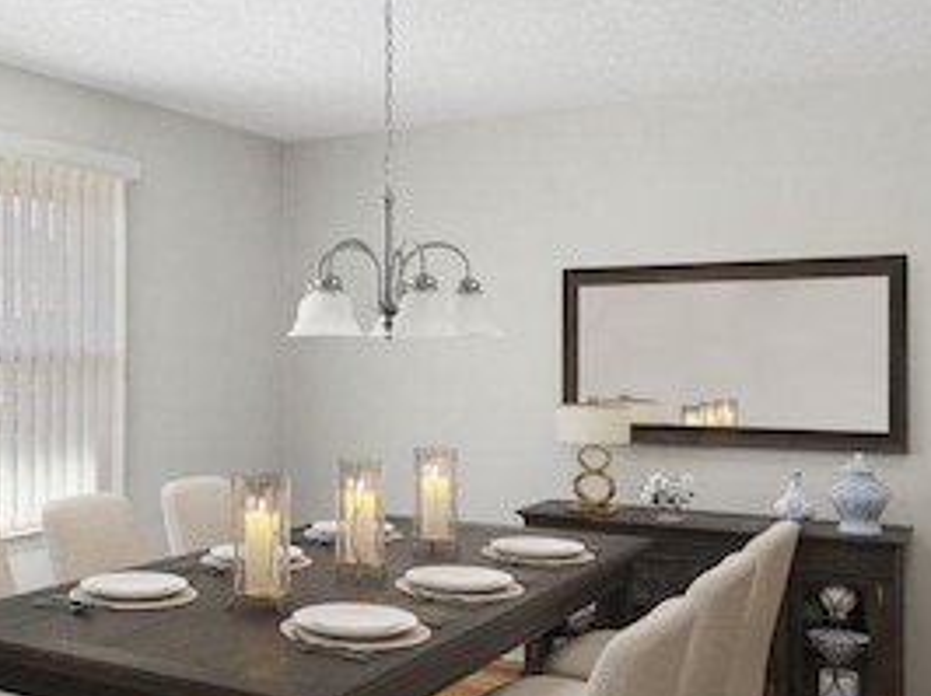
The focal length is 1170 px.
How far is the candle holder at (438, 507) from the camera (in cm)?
347.9
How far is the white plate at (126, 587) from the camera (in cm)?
277.6
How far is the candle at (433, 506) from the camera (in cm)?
347.9
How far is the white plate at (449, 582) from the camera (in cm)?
283.2
